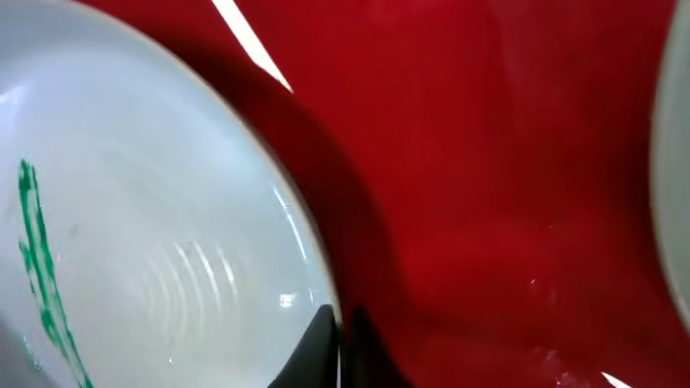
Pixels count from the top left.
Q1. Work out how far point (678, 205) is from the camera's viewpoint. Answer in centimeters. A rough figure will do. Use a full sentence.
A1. In this image, the depth of point (678, 205) is roughly 8 cm.

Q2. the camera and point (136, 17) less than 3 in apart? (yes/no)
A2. No.

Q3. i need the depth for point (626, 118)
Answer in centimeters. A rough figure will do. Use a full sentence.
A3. The depth of point (626, 118) is 8 cm.

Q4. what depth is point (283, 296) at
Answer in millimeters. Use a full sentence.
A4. The z-distance from the camera to point (283, 296) is 110 mm.

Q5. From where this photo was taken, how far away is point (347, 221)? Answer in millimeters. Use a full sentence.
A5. In this image, the depth of point (347, 221) is roughly 101 mm.

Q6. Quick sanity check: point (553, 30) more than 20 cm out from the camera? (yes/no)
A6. No.

